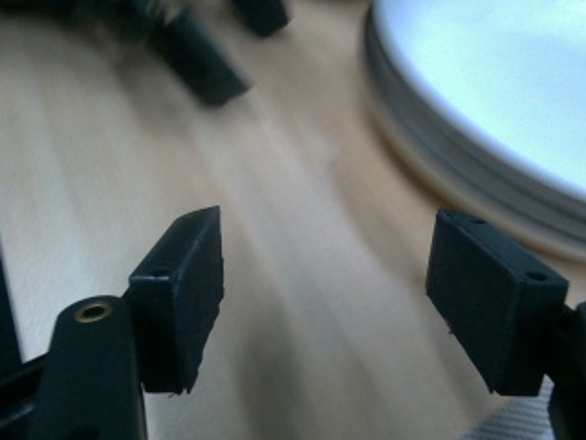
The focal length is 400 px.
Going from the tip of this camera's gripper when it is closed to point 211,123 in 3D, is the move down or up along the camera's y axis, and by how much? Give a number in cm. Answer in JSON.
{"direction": "up", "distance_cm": 5.0}

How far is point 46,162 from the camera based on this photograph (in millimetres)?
159

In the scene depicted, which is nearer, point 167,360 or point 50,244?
point 167,360

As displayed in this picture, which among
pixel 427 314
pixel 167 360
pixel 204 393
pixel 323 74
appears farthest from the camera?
pixel 323 74

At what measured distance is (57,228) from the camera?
144mm

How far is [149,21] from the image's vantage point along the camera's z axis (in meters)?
0.144

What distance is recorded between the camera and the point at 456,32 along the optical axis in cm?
21.1

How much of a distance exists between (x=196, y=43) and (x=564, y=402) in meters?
0.155

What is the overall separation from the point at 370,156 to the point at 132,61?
126 mm

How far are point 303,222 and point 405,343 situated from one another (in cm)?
5.7

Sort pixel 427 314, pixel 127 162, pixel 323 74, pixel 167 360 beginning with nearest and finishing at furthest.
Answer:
pixel 167 360 < pixel 427 314 < pixel 127 162 < pixel 323 74

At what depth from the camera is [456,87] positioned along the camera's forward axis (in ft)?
0.640

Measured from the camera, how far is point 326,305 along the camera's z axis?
139 mm

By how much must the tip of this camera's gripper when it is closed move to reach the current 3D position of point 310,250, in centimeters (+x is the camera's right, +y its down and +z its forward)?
(-0.1, 0.5, 3.7)

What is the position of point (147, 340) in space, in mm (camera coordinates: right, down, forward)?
(-26, 21, 70)

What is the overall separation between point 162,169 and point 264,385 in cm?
9.4

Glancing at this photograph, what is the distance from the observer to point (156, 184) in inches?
6.25

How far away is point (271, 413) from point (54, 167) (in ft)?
0.413

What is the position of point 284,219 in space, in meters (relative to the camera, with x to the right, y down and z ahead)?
(-0.003, 0.000, 0.156)

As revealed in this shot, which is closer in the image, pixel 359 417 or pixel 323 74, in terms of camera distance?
pixel 359 417

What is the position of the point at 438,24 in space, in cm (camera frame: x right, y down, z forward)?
(7.6, -10.2, 20.8)

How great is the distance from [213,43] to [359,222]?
0.093 m

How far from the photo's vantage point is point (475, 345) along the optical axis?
8.5cm

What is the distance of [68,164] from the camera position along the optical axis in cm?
15.9

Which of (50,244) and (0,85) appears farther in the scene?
(0,85)

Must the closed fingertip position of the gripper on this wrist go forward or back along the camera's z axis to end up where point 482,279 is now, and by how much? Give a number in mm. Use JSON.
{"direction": "back", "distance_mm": 31}

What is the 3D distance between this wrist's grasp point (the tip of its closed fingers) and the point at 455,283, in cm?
3.7
